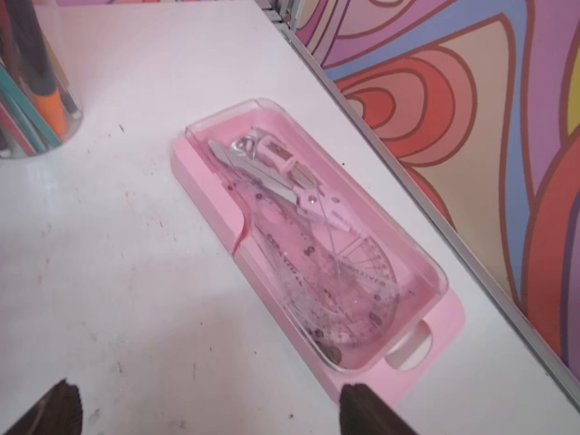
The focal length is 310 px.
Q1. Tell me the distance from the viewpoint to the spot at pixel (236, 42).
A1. approximately 13.4 inches

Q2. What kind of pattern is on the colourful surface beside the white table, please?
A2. Swirling, wavy bands of colour

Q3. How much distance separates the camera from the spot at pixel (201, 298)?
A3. approximately 7.0 inches

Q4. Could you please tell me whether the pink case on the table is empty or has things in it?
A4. The pink case has several things in it, including a compass and clear plastic drawing tools.

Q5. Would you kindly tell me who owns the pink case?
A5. I'm sorry, but the photo doesn't show who owns the pink case.

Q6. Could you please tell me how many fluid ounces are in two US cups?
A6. There are 16 US fluid ounces in two US cups.

